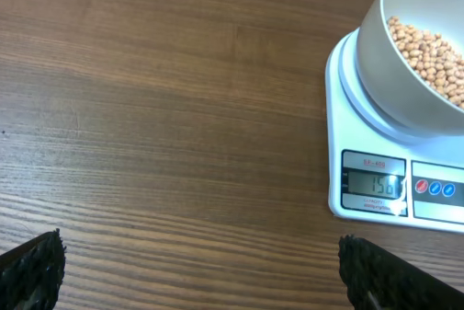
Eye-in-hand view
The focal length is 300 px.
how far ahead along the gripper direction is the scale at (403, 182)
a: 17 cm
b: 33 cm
a
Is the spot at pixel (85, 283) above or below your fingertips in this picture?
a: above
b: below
b
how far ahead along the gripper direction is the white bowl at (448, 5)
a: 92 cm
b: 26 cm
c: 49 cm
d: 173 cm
b
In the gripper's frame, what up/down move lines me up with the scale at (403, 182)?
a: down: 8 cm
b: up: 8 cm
a
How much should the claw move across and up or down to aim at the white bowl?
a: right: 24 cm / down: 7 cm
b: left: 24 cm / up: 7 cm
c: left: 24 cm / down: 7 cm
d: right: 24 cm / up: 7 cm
d
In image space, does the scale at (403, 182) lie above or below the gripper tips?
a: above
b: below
a
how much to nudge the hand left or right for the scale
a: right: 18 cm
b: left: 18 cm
a
